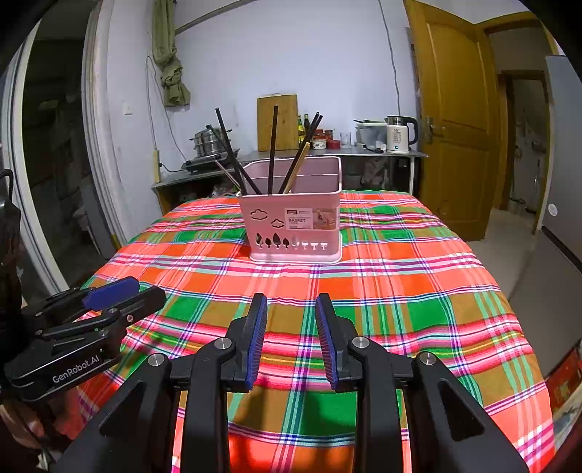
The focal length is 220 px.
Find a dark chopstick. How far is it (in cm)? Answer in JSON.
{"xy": [269, 189], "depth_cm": 30.9}
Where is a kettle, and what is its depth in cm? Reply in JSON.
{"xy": [399, 142], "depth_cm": 110.9}
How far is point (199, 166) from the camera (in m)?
1.290
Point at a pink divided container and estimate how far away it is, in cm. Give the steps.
Position in the image: (294, 227)
Endpoints: (241, 210), (339, 209)
Size in the image = sqrt((339 - 241)^2 + (210 - 209)^2) = 98 px
Actual size ≈ 13.6 cm
Distance from the camera = focal length * actual size / size in the image = 220 * 13.6 / 98 = 30.5 cm
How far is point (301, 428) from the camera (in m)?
0.131
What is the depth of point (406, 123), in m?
1.059
